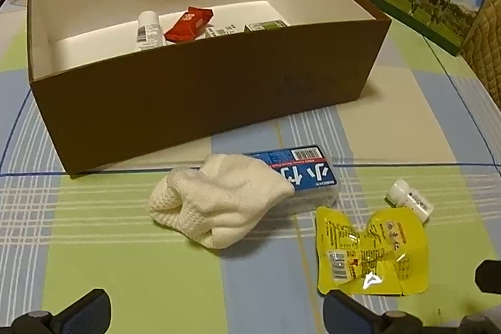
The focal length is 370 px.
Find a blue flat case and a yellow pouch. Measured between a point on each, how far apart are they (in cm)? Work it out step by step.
Blue flat case: at (306, 178), depth ≈ 31.1 cm
Yellow pouch: at (372, 256), depth ≈ 28.9 cm
Offset in the image plane ≈ 8.5 cm
Depth offset = 31.1 − 28.9 = 2.2 cm
Straight-line distance = √(offset in the image plane² + depth offset²) = √(8.5² + 2.2²) = 8.8 cm
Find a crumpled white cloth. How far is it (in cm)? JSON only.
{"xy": [221, 203], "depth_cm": 25.7}
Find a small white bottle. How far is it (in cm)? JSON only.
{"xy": [407, 198], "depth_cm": 31.4}
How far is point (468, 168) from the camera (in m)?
0.371
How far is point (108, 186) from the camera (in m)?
0.329
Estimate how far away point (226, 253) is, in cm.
30.2
